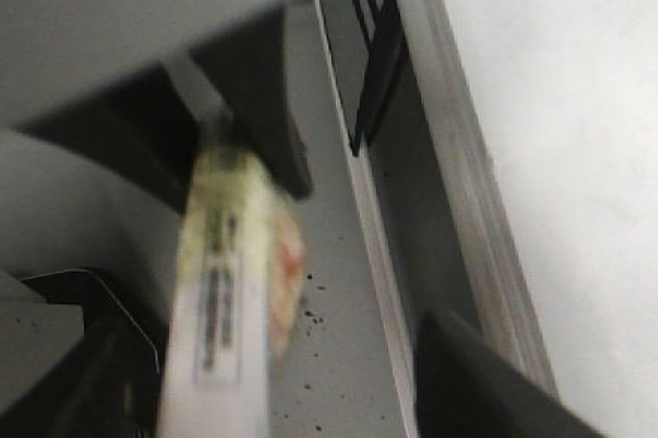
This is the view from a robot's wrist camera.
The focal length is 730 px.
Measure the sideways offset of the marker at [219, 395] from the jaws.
My estimate is 0.9 cm left.

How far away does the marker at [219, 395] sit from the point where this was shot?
Roughly 9.7 cm.

